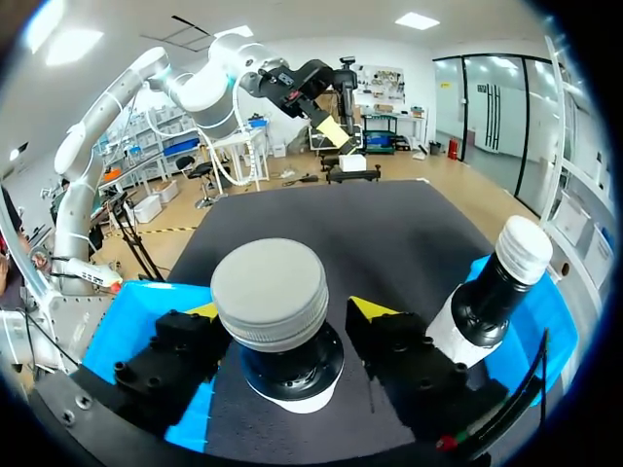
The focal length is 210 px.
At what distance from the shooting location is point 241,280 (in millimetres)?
68

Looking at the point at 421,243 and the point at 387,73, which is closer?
the point at 421,243

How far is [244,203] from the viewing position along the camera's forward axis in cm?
55.0

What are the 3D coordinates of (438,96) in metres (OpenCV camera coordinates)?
(3.107, -2.948, 3.127)

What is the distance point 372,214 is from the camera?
1.466 feet

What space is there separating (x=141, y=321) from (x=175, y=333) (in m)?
0.28

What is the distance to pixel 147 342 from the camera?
205mm

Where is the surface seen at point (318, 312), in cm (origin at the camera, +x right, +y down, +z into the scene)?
(0.6, 2.9, 6.6)

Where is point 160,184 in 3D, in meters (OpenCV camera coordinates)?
(-2.226, -0.693, 2.681)

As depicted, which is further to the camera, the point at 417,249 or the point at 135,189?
the point at 135,189

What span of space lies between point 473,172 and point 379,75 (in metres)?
2.64

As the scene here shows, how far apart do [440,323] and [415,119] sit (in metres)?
4.64

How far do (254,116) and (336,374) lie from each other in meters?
3.87

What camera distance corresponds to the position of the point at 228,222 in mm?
476

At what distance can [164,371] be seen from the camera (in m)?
0.04

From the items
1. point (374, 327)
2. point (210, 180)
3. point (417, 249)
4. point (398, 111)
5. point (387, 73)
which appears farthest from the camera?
point (398, 111)

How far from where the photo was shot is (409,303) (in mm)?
251

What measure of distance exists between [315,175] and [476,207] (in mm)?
2136

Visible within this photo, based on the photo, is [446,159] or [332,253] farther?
[446,159]

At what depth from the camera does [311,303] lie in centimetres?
6.3

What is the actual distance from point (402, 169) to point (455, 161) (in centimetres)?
158.2

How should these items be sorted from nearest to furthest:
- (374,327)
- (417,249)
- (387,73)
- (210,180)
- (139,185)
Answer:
(374,327)
(417,249)
(210,180)
(387,73)
(139,185)

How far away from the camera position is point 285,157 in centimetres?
372.0
